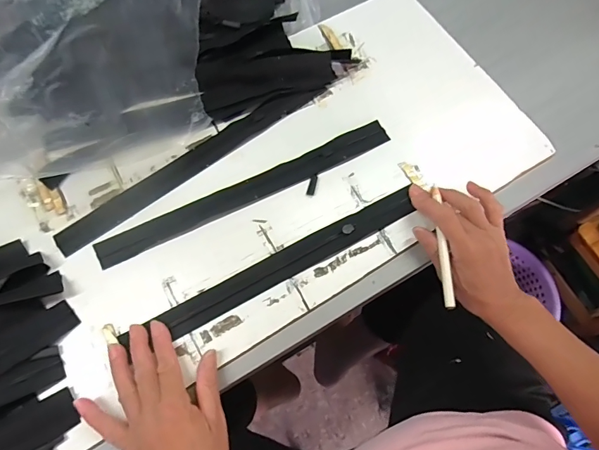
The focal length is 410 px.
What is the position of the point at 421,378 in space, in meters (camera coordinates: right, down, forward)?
(0.154, 0.194, 0.523)

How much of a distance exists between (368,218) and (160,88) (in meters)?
0.264

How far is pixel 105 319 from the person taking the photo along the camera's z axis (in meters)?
0.415

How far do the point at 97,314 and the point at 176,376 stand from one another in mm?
108

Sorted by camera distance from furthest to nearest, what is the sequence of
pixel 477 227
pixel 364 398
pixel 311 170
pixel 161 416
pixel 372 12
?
1. pixel 364 398
2. pixel 372 12
3. pixel 311 170
4. pixel 477 227
5. pixel 161 416

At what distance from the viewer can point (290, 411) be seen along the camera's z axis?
105.7 cm

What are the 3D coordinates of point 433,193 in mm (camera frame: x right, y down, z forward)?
(146, -35, 447)

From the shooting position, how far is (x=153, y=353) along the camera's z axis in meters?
0.391

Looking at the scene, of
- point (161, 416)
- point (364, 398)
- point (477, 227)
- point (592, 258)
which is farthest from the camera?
point (364, 398)

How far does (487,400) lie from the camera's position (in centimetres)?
49.0

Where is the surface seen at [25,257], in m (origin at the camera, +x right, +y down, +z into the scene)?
(-0.289, 0.034, 0.434)

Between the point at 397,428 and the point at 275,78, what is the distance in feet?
1.398

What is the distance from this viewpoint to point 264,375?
80.3 centimetres

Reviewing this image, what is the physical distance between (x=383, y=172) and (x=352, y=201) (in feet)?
0.179

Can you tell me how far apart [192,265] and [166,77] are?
0.200 m

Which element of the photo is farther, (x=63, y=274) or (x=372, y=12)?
(x=372, y=12)

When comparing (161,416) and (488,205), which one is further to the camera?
(488,205)

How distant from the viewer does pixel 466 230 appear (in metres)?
0.415

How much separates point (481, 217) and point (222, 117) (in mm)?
316

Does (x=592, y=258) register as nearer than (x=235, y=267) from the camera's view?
No

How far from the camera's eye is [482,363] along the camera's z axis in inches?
20.08

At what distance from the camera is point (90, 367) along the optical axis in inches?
15.68

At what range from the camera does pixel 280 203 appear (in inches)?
18.10
